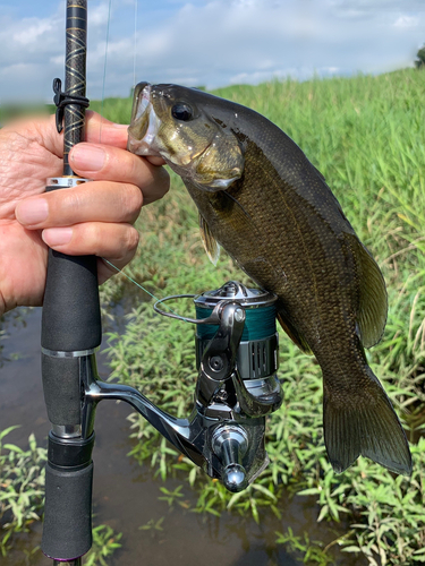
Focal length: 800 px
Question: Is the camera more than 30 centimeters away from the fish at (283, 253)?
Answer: yes

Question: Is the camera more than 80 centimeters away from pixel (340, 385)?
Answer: no

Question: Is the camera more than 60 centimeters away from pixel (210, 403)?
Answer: no

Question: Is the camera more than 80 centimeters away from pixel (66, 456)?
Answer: no

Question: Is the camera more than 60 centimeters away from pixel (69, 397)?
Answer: no

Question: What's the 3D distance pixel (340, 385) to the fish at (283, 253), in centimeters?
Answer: roughly 8.5 centimeters

